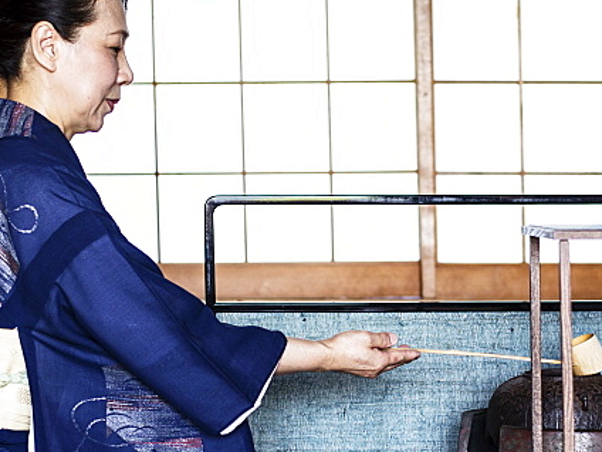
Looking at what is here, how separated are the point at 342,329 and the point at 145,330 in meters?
0.80

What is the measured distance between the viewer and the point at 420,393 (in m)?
3.21

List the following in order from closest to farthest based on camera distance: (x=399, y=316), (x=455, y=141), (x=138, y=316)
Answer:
(x=138, y=316) → (x=399, y=316) → (x=455, y=141)

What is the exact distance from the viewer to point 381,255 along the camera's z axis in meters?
5.01

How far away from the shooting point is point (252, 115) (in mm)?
5051

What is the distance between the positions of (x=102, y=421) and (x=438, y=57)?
109 inches

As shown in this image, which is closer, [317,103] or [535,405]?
[535,405]

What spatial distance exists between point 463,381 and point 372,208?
1.85 meters

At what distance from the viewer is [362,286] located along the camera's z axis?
4.94 meters

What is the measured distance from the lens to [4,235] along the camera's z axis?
8.44ft

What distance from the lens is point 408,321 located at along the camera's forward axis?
10.5 feet

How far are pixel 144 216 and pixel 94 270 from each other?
8.41 ft

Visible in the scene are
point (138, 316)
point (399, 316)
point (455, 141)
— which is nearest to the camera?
point (138, 316)

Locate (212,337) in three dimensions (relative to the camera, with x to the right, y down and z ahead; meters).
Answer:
(-0.16, 0.20, 2.57)

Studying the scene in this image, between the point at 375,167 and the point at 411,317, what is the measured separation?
1.85 metres

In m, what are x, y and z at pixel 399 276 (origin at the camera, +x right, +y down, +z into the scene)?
(0.35, 0.18, 4.95)

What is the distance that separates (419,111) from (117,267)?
2620 mm

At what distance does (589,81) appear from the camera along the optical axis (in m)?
5.04

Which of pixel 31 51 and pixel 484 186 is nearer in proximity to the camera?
pixel 31 51

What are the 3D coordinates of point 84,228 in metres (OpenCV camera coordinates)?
(-0.38, 0.00, 2.53)

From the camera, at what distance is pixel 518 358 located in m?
2.84

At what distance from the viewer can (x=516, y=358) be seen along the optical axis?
288cm

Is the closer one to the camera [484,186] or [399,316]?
[399,316]
